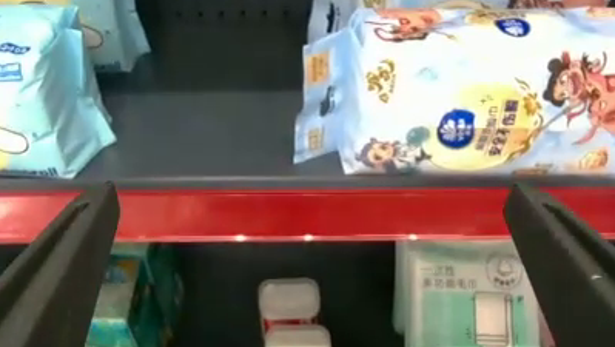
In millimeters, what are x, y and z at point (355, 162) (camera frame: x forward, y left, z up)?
(374, -35, 7)

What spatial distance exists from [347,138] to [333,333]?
0.44 m

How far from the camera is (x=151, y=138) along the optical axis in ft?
1.37

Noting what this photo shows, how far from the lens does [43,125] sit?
34.5cm

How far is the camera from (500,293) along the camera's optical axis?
68.6cm

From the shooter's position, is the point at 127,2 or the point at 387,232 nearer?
the point at 387,232

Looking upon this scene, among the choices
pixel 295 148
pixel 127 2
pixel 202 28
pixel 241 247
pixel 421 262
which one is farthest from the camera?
pixel 241 247

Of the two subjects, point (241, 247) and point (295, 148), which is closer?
point (295, 148)

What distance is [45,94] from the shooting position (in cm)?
33.8

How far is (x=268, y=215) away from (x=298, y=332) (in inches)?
12.51

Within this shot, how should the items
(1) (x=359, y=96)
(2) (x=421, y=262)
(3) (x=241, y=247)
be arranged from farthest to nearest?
1. (3) (x=241, y=247)
2. (2) (x=421, y=262)
3. (1) (x=359, y=96)

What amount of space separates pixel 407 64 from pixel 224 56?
0.26 metres

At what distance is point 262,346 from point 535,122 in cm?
49.5

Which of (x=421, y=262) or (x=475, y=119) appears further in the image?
(x=421, y=262)

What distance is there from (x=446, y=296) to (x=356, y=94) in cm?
42.9

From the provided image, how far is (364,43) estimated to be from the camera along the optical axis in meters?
0.34

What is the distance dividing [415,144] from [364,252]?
49.3 centimetres

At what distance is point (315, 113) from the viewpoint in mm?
370

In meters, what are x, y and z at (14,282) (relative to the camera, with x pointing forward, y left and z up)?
(0.093, 0.057, -0.021)

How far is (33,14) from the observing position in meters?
0.36

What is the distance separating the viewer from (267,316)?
26.34 inches

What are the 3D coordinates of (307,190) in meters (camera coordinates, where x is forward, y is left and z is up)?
(0.377, 0.000, -0.014)

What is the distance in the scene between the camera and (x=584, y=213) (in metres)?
0.39
